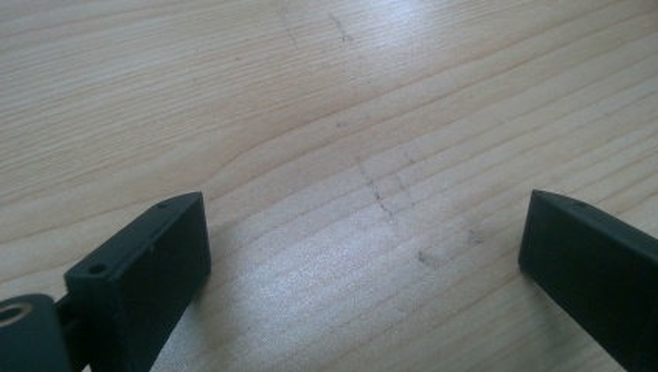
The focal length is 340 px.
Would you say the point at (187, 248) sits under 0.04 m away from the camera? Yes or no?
No.
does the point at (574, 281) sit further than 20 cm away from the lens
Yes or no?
No.
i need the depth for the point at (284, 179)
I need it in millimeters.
~111 mm.
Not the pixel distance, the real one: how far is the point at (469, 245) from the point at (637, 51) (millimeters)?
~116 mm.
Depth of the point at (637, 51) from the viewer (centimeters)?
~13.6 cm.
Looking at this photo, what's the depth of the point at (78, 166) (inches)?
~4.5 in.
